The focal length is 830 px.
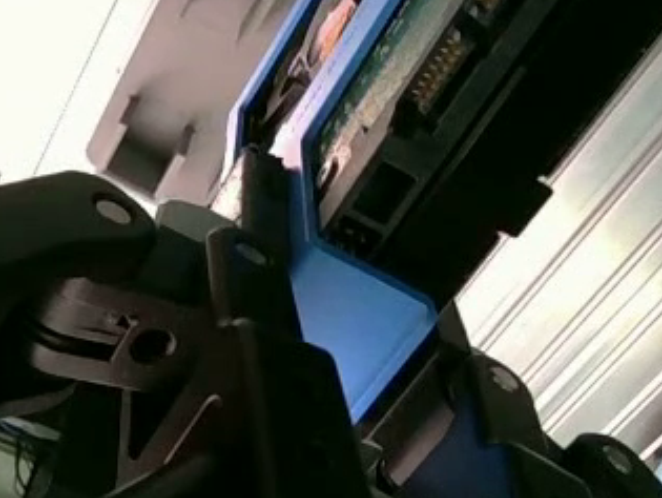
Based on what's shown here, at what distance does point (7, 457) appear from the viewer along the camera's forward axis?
1.383m

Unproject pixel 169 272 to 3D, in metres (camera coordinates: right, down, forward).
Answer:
(-0.022, 0.003, 0.112)

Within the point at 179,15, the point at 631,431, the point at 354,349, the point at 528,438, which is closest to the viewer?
the point at 528,438

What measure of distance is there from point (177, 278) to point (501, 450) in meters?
0.048

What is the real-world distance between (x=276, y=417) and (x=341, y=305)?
0.166 feet

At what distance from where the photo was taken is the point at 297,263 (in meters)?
0.133

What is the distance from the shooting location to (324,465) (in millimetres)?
83

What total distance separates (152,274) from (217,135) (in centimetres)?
35.2

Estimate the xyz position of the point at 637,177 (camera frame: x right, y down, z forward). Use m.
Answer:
(0.176, -0.040, 0.495)

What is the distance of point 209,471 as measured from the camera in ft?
0.271

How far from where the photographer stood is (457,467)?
4.54 inches

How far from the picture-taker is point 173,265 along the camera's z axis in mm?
114

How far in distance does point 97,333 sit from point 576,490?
6.4 cm

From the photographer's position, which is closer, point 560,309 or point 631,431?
point 560,309

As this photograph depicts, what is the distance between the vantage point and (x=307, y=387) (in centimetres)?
9.2

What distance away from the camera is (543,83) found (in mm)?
122

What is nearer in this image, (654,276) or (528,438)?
(528,438)

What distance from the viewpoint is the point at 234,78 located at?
442mm

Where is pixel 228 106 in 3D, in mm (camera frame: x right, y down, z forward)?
(-55, -76, 448)

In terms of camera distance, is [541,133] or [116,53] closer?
[541,133]

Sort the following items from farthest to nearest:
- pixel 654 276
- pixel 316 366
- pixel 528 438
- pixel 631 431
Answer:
1. pixel 631 431
2. pixel 654 276
3. pixel 528 438
4. pixel 316 366

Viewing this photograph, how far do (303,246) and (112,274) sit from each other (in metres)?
0.037
